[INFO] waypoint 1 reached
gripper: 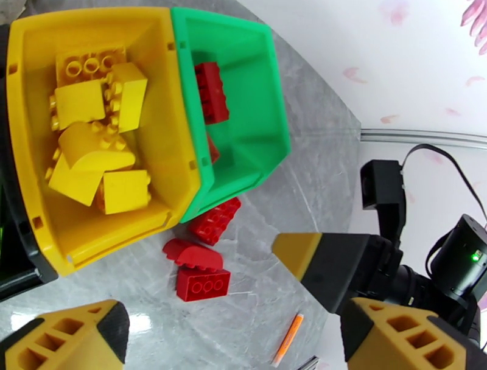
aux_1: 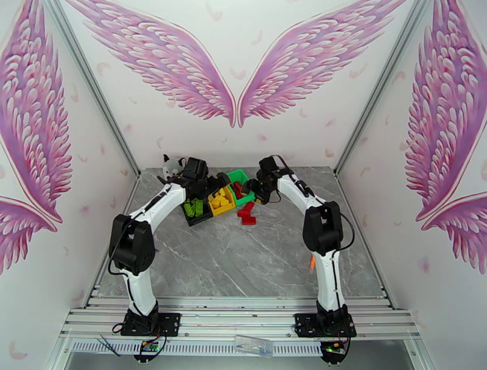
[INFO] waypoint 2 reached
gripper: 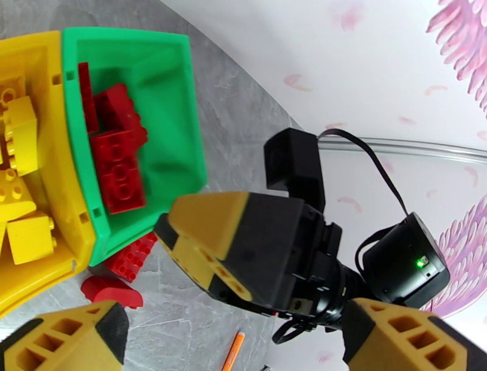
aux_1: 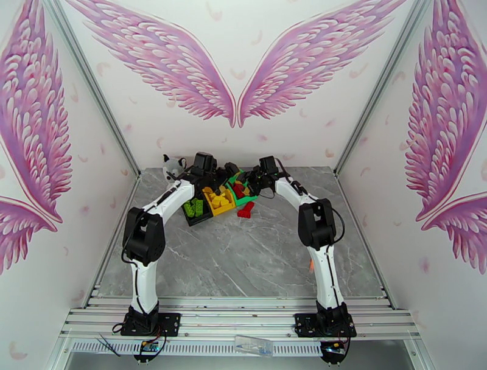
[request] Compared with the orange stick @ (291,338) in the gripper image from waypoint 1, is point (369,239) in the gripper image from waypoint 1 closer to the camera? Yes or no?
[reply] yes
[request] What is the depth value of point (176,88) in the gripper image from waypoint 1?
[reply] 16.5 cm
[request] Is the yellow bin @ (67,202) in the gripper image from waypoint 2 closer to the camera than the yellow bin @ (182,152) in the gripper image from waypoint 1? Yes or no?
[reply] yes
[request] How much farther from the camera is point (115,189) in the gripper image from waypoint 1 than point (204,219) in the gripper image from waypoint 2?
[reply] 5.9 cm
